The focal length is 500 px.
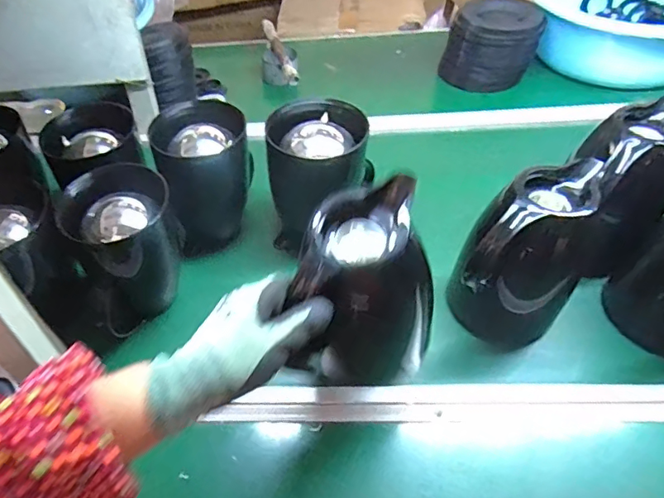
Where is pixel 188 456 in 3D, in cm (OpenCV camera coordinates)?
(-16.2, 23.1, 53.1)

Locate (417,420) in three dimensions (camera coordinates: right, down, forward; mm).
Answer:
(91, 194, 585)

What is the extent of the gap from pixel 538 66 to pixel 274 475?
939 mm

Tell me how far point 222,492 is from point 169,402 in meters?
0.254

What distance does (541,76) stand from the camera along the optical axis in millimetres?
1094

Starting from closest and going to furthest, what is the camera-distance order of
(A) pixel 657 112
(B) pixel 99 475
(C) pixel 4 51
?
(B) pixel 99 475
(A) pixel 657 112
(C) pixel 4 51

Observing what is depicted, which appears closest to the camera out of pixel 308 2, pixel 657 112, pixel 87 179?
pixel 87 179

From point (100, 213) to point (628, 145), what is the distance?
0.591 m

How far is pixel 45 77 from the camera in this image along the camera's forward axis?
0.832 m

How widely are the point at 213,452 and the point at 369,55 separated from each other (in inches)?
34.89

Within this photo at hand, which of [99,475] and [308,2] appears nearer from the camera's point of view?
[99,475]

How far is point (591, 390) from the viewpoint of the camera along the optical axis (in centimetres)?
63.7

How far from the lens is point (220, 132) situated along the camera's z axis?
681 millimetres

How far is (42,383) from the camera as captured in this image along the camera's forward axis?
0.297 meters

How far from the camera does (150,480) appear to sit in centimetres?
50.5

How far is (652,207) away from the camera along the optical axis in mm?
686

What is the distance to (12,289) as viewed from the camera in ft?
1.295

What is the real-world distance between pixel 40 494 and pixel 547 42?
1.115m

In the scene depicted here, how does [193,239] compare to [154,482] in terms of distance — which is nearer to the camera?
[154,482]

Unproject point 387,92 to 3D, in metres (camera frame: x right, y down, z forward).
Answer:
(0.107, -0.334, 1.120)

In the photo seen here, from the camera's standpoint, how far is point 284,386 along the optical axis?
1.943ft

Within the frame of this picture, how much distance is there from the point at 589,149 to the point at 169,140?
0.531 m

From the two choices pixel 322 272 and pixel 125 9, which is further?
pixel 125 9
